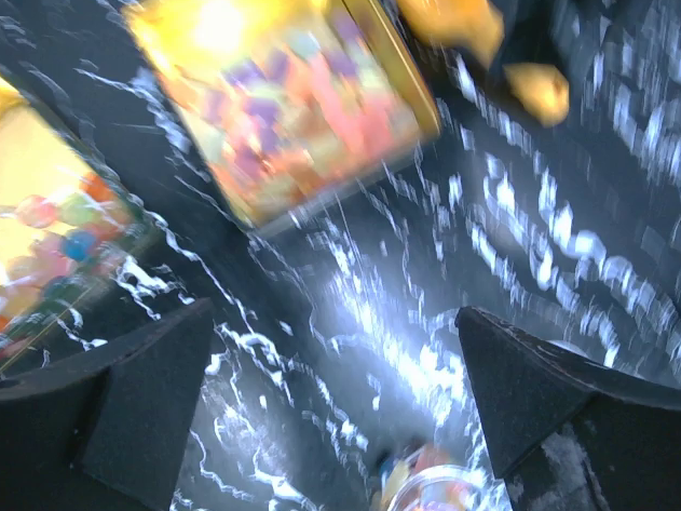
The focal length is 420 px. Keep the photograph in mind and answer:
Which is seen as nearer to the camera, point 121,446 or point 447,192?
point 121,446

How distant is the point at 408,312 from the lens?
348 millimetres

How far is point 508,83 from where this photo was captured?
375mm

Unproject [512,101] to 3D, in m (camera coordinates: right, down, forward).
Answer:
(0.154, -0.139, 0.376)

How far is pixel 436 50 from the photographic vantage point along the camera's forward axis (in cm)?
36.8

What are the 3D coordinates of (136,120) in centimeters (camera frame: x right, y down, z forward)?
(-15.8, -10.5, 32.6)

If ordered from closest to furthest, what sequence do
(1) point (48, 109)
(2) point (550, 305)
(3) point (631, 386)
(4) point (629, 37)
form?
(3) point (631, 386), (1) point (48, 109), (2) point (550, 305), (4) point (629, 37)

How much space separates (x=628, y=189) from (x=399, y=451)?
31.6cm

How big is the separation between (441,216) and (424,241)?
2.7 cm

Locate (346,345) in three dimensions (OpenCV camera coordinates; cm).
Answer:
(0.5, 7.2, 33.8)

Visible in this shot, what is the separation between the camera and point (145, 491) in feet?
0.328

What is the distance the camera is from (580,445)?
0.232 ft

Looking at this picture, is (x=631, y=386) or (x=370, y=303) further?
(x=370, y=303)

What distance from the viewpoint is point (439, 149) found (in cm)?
36.2

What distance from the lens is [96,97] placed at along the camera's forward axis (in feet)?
1.058

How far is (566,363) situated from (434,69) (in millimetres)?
331

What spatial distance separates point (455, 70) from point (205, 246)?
26.2cm

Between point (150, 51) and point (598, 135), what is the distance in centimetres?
39.1

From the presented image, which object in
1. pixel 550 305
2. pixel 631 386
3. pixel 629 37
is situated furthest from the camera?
pixel 629 37

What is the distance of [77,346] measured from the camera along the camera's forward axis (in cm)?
30.8

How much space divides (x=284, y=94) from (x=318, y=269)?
142 mm

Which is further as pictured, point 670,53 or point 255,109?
point 670,53

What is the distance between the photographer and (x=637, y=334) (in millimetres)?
379
